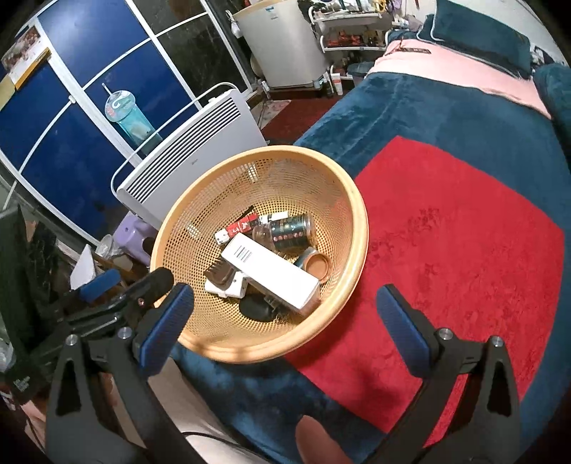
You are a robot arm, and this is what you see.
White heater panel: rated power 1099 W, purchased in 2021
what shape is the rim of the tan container Round
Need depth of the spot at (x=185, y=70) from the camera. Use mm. 1254
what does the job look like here Handling a basket of small items
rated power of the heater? 1099 W
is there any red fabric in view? Yes, there is a large red area of fabric on the right.
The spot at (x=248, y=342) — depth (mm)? 207
